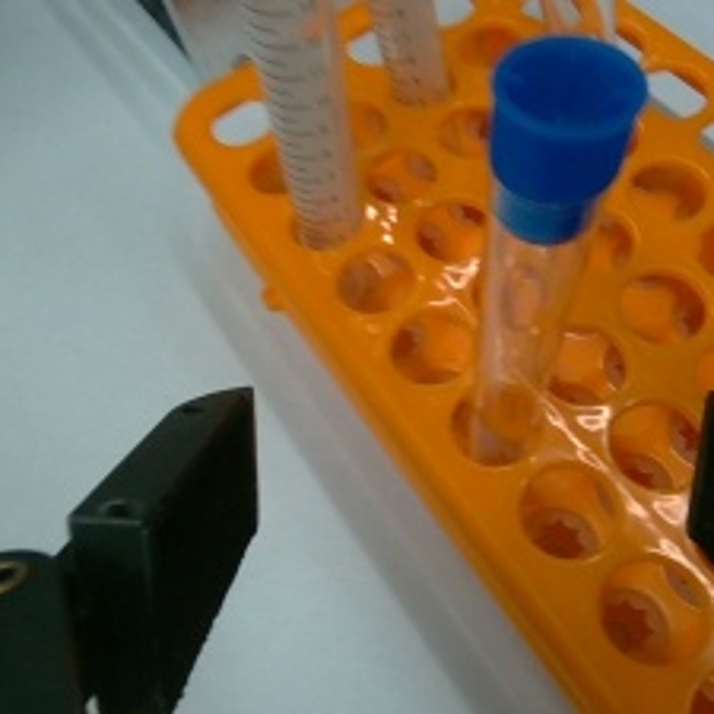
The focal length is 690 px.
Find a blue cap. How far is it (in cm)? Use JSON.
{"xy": [572, 87], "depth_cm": 7.3}
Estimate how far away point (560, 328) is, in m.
0.11
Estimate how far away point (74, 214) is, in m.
0.25
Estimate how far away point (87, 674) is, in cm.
6.4
